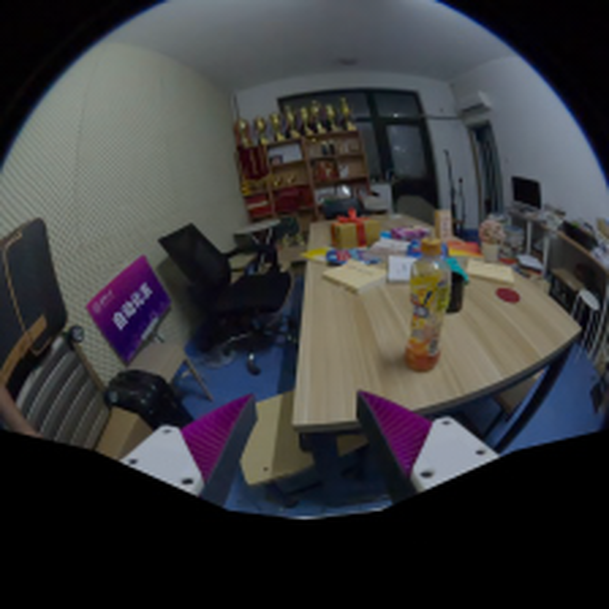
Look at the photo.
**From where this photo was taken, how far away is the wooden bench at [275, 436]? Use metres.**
~0.69 m.

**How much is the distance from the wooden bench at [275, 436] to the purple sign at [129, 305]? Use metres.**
~1.09 m.

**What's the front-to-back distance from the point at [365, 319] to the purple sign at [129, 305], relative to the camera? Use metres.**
~0.53 m.

